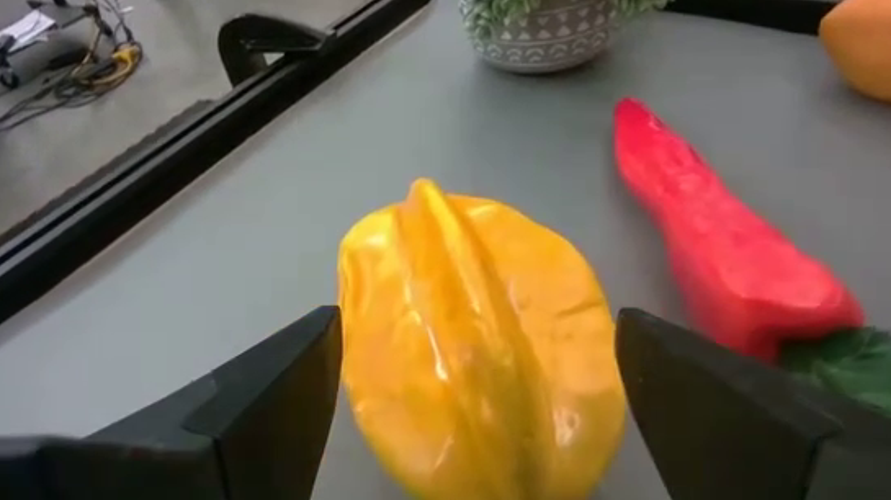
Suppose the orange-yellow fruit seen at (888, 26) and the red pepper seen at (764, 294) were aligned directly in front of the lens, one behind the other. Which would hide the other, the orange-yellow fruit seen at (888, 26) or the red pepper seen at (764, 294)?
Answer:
the red pepper
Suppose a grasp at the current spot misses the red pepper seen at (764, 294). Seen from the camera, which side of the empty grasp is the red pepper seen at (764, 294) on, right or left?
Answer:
right
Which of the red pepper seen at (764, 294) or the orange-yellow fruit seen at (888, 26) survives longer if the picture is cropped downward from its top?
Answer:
the red pepper
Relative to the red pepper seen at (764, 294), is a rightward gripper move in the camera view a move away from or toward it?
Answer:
toward
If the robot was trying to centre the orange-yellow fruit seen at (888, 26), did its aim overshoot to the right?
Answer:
no
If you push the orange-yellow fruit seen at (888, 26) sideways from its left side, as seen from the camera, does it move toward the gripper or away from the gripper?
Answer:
away from the gripper
